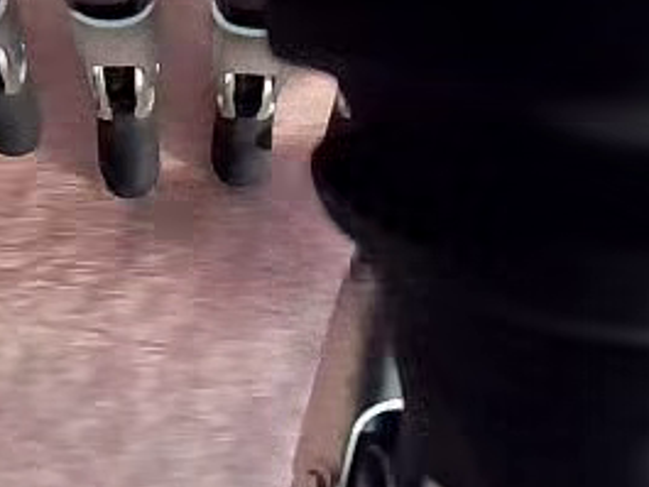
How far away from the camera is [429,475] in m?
0.080

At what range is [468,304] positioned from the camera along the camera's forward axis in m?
0.065

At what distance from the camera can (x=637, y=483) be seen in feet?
0.225

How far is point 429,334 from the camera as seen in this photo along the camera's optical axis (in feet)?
0.228

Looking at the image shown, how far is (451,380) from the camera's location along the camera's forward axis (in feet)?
0.232

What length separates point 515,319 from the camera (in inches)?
2.48

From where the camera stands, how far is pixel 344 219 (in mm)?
73

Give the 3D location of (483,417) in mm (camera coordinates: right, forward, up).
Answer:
(14, 70, -16)

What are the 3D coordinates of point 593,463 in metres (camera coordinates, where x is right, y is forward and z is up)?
(0.023, 0.068, -0.019)

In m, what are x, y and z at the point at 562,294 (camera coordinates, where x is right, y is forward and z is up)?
(0.018, 0.060, -0.004)

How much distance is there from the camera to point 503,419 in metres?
0.070

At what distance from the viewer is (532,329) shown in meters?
0.063
